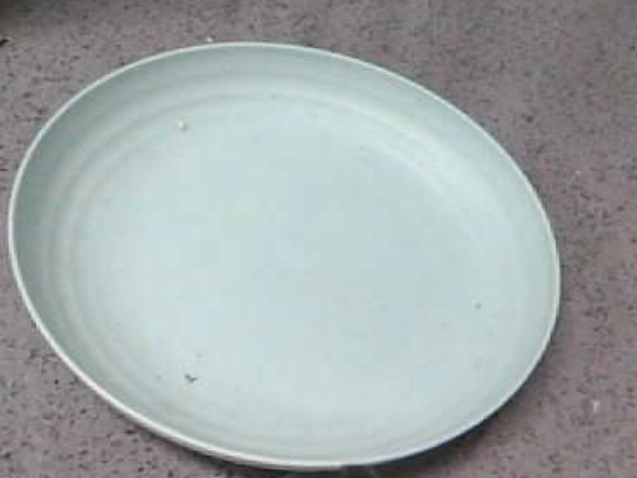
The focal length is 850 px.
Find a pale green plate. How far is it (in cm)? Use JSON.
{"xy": [271, 245], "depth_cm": 33.4}
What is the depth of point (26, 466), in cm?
26.6
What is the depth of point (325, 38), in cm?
43.0
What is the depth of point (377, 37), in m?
0.44
